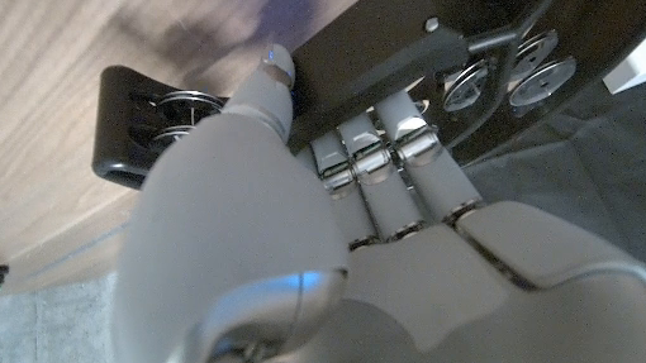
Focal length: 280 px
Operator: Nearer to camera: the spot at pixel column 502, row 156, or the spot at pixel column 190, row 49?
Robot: spot at pixel column 190, row 49
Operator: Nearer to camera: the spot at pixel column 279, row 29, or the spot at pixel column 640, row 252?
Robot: spot at pixel column 279, row 29
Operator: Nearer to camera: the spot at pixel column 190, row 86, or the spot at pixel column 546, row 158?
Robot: spot at pixel column 190, row 86
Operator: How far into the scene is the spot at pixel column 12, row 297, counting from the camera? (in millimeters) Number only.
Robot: 759
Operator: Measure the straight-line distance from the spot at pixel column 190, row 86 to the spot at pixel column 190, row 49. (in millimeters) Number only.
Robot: 35
